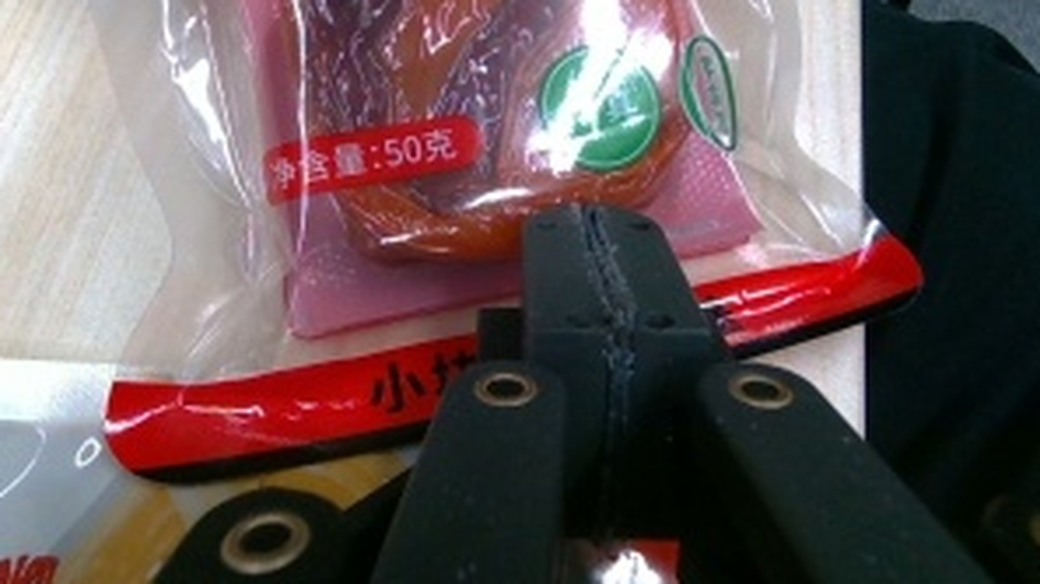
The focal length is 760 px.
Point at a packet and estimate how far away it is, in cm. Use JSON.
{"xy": [442, 8], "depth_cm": 9.2}
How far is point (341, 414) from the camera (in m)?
0.086
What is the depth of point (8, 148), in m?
0.121
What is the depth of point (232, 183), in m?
0.121
